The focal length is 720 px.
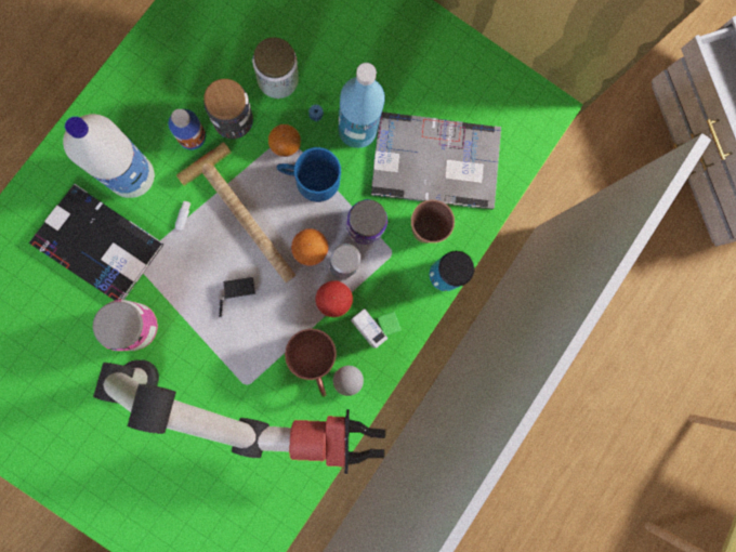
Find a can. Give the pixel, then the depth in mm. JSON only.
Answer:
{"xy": [451, 271], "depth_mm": 1283}

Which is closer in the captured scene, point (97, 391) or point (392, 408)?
point (97, 391)

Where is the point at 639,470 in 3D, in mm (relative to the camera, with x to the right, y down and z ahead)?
(887, 636, 2327)

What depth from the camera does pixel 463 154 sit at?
1.42 m

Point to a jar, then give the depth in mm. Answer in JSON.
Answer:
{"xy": [228, 108], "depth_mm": 1280}

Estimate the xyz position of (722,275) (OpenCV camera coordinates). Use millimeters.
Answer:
(1210, -2, 2409)

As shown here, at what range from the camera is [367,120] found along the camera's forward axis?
4.098ft

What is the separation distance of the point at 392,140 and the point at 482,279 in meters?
1.04

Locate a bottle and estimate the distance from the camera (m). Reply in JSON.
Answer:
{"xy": [107, 155], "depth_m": 1.144}

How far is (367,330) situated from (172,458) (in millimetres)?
432

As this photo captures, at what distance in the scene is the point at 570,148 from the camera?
2.42 metres

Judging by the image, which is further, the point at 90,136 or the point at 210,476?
the point at 210,476

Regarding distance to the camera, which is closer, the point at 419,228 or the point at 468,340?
the point at 419,228

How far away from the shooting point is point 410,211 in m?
1.41

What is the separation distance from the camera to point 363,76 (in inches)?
44.19

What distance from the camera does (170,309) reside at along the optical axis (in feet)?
4.48

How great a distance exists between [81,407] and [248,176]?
1.732ft

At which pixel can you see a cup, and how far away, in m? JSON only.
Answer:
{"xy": [432, 222], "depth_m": 1.410}

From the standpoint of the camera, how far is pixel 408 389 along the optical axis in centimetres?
230.6

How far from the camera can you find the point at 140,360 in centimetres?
132.2

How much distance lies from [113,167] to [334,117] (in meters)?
0.45
